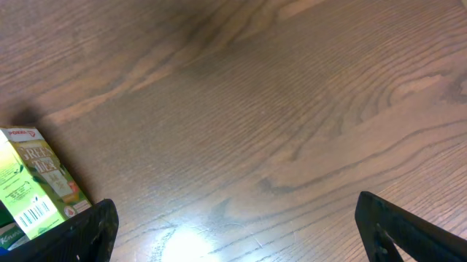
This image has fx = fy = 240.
Question: What's the left-right separation from the fingertips to the juice box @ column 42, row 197, in cm?
Answer: 19.0 left

Question: How much more must the gripper move forward for its fingers to be level with the juice box, in cm?
Answer: 11.3

